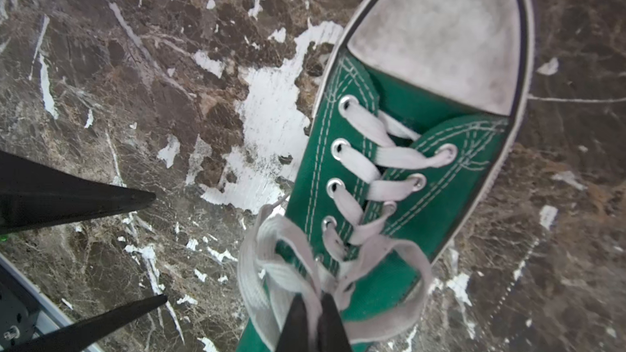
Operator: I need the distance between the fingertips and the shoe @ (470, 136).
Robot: approx 8.9cm
